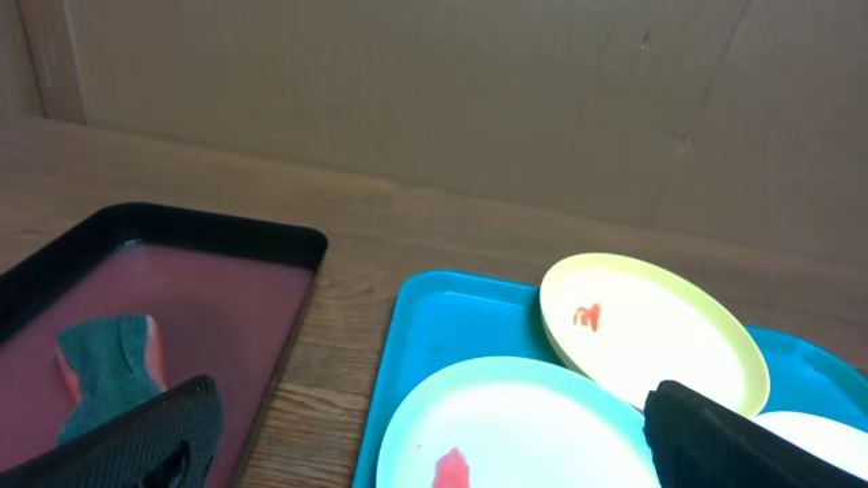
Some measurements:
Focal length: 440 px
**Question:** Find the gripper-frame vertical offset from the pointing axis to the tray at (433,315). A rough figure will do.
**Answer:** 15 centimetres down.

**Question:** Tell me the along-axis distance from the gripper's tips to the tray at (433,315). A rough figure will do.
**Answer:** Approximately 24 centimetres.

